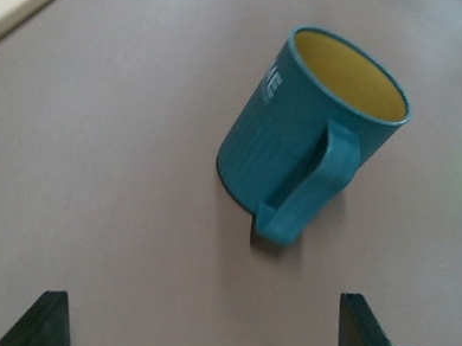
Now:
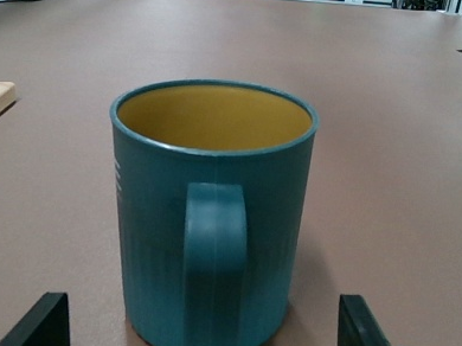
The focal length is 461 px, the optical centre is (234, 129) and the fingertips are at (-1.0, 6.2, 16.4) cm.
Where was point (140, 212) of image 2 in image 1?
[281, 118]
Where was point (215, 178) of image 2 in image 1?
[346, 124]
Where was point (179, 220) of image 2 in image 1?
[307, 138]
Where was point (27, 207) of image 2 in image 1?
[145, 53]
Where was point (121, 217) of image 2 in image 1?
[256, 111]
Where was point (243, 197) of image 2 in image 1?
[359, 145]
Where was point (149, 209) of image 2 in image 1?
[292, 121]
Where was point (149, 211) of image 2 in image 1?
[291, 122]
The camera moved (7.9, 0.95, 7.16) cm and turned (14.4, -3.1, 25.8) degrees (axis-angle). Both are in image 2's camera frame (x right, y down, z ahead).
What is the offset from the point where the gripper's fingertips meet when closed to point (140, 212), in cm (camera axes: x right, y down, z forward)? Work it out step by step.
Match in image 1: (281, 118)
Lens distortion: small
Corrected for the turn = (281, 118) rotated by (-14.4, 3.1, -25.8) degrees = (323, 206)
Shift in x = 323 - 140 = 183 px
Pixels from centre = 323 - 234 = 89 px
Depth = (focal length * move right - pixels from centre * move ahead) / shift = (461 * 7.9 - 89 * 7.16) / 183 = (3641.9 - 637.24) / 183 = 3004.66 / 183 = 16.4 cm
Right of the camera = (x - centre x) * depth / focal length = (140 - 234) * 16.4 / 461 = -3.3 cm
Down from the camera = (y - centre y) * depth / focal length = (212 - 129) * 16.4 / 461 = 3.0 cm
Offset = (right, down, depth) - fingertips = (-3.3, 3.0, 16.4) - (-1.0, 6.2, 16.4) = (-2.3, -3.2, 0.0) cm
Is that point where the fingertips would close? no
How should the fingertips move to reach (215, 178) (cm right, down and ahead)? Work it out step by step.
Match in image 1: (346, 124)
Lens distortion: small
Corrected for the turn = (346, 124) rotated by (-14.4, 3.1, -25.8) degrees = (386, 182)
Shift in x = 386 - 215 = 171 px
Pixels from centre = 386 - 234 = 152 px
Depth = (focal length * move right - pixels from centre * move ahead) / shift = (461 * 7.9 - 152 * 7.16) / 171 = (3641.9 - 1088.32) / 171 = 2553.58 / 171 = 14.9 cm
Right of the camera = (x - centre x) * depth / focal length = (215 - 234) * 14.9 / 461 = -0.6 cm
Down from the camera = (y - centre y) * depth / focal length = (178 - 129) * 14.9 / 461 = 1.6 cm
Offset = (right, down, depth) - fingertips = (-0.6, 1.6, 14.9) - (-1.0, 6.2, 16.4) = (0.4, -4.6, -1.5) cm
Is that point where the fingertips would close? no
